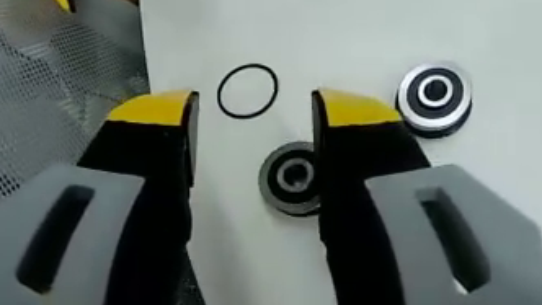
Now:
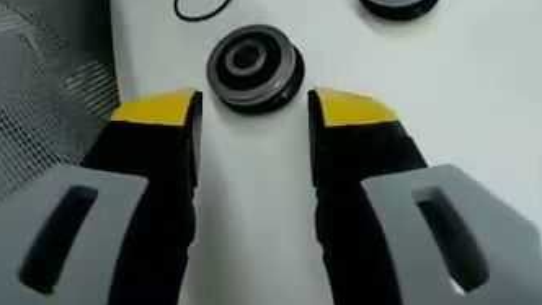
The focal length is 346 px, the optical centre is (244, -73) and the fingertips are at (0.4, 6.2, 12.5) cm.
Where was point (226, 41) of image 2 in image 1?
[276, 155]
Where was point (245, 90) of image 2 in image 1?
[295, 203]
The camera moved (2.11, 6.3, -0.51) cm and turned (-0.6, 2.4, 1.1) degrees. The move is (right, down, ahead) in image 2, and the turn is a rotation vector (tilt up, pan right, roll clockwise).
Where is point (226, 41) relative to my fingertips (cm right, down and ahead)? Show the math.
Same point in image 1: (276, 155)
Lens distortion: too large to triangulate
Estimated depth: about 15.9 cm
Right of the camera: about -0.9 cm
Down from the camera: about 5.4 cm
Offset = (right, down, depth) - fingertips = (-0.9, 5.4, 15.9) - (0.4, 6.2, 12.5) = (-1.3, -0.8, 3.4) cm
Would closing now pinch that exact spot? no
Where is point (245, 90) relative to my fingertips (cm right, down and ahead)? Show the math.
Same point in image 1: (295, 203)
Lens distortion: too large to triangulate
Estimated depth: about 13.4 cm
Right of the camera: about 0.0 cm
Down from the camera: about 6.8 cm
Offset = (right, down, depth) - fingertips = (0.0, 6.8, 13.4) - (0.4, 6.2, 12.5) = (-0.4, 0.6, 0.9) cm
Would closing now pinch that exact spot? maybe
